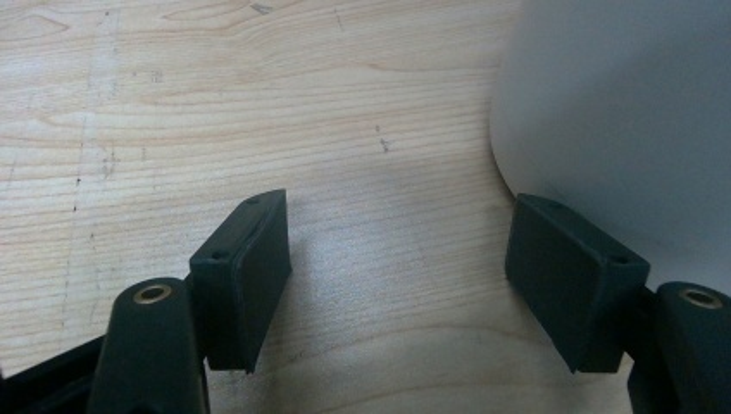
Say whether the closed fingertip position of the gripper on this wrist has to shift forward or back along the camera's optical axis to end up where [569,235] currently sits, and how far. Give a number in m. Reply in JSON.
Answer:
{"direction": "back", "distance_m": 0.033}

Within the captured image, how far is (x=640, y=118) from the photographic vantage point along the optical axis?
0.295ft

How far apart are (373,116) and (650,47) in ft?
0.33

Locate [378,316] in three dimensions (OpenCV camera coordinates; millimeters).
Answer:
(4, 37, 126)

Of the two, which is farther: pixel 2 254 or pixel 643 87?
pixel 2 254

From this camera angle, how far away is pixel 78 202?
0.457 feet

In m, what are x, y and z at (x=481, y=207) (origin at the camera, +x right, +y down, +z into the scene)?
(0.045, 0.000, 0.144)

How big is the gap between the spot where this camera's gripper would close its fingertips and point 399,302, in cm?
2.9

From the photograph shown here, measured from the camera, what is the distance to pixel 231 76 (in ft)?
0.55

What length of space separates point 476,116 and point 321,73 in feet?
0.24

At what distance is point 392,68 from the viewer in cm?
17.4

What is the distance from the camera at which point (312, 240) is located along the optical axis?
137mm

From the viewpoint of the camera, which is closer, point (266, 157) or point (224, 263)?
point (224, 263)

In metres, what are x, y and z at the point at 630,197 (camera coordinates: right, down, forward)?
(0.070, -0.003, 0.098)

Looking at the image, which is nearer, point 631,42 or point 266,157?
point 631,42

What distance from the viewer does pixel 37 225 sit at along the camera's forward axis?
0.14 meters

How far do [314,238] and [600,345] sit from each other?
0.09 meters

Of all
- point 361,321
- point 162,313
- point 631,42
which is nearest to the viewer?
point 162,313

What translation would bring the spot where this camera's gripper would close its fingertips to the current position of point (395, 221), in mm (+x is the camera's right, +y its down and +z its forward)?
(2, -2, 27)

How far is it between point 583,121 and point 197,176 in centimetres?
13.4

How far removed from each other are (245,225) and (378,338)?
0.06m

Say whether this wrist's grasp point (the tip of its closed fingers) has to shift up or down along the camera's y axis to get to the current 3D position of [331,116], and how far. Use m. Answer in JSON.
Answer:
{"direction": "up", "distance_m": 0.046}

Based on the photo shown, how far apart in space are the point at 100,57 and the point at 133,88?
2.8cm

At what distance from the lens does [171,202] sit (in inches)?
5.51

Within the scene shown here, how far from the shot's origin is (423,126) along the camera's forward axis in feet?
0.52

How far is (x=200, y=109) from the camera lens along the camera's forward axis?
160 millimetres

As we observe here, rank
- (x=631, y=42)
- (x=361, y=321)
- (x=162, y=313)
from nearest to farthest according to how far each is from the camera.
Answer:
(x=162, y=313) < (x=631, y=42) < (x=361, y=321)
